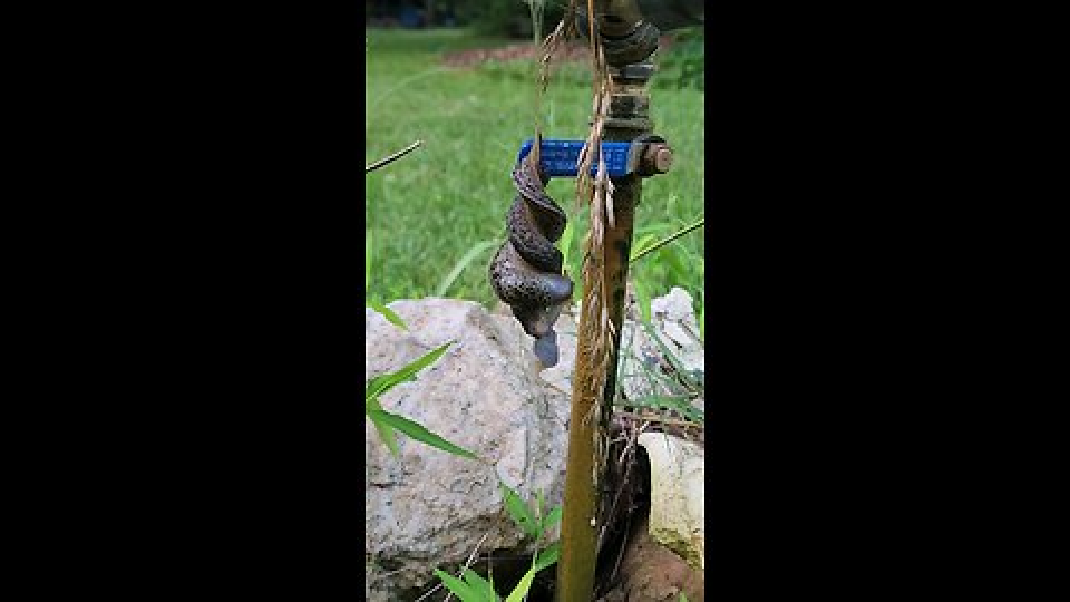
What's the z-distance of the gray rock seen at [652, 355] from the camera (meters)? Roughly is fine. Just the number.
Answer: 1.85
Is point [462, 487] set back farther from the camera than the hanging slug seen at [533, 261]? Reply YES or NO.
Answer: YES
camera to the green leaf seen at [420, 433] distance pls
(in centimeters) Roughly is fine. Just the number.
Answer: 145
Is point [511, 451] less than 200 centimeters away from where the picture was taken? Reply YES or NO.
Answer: YES
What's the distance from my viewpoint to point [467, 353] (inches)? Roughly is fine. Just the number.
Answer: 66
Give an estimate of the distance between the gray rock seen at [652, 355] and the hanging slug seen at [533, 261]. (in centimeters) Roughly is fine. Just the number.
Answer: 55
